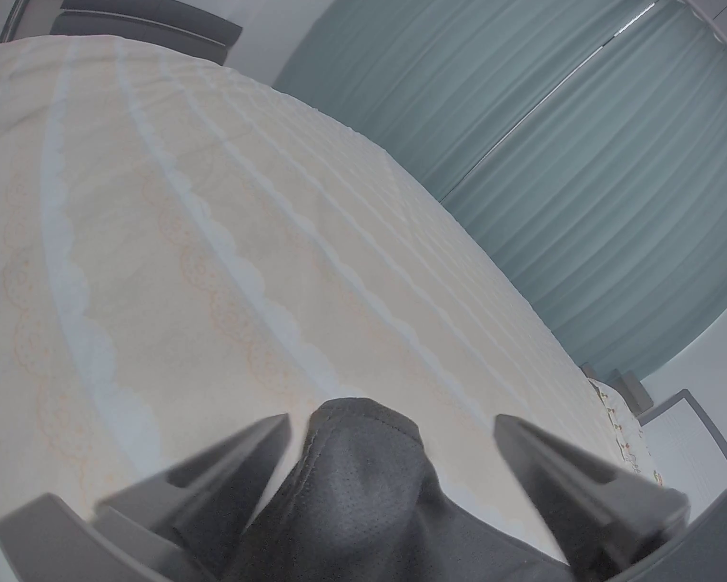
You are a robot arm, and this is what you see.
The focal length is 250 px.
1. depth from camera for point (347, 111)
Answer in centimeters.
139.2 centimeters, roughly.
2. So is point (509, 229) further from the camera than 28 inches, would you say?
Yes
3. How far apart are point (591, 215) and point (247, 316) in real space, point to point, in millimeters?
About 1511 millimeters, straight-line.
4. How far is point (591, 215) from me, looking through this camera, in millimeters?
It's roughly 921 millimeters from the lens.
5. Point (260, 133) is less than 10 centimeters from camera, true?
No
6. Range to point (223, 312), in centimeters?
About 10.3 centimeters from the camera.
